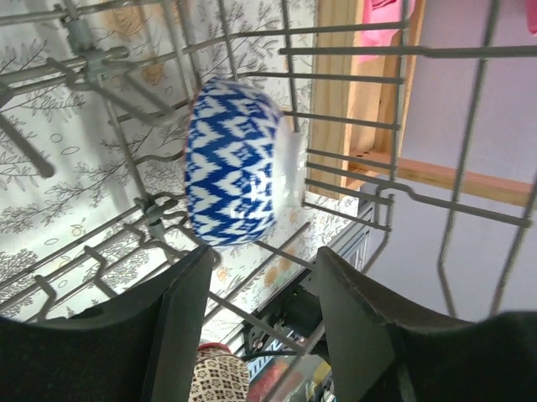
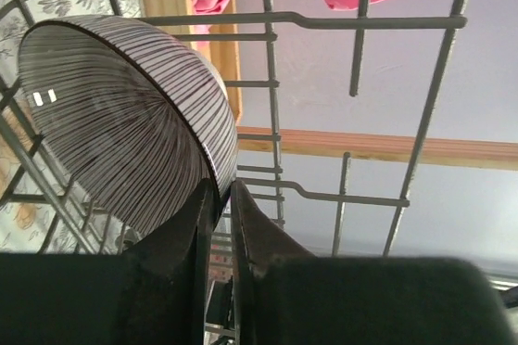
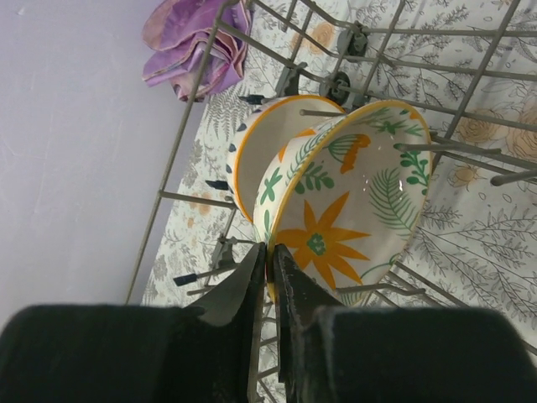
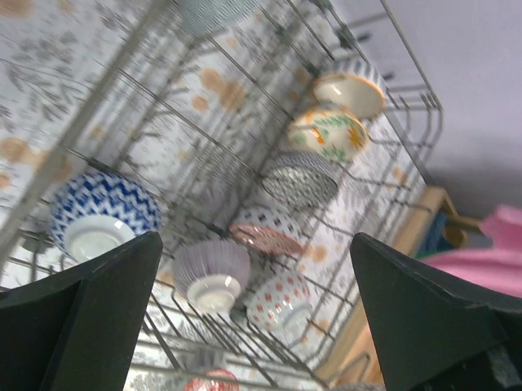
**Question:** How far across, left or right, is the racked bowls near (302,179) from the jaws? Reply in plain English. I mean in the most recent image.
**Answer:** Roughly 7 cm right.

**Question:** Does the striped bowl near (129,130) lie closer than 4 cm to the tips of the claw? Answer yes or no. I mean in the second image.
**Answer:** no

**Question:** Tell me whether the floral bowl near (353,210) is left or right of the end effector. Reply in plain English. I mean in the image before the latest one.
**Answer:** Right, that's it.

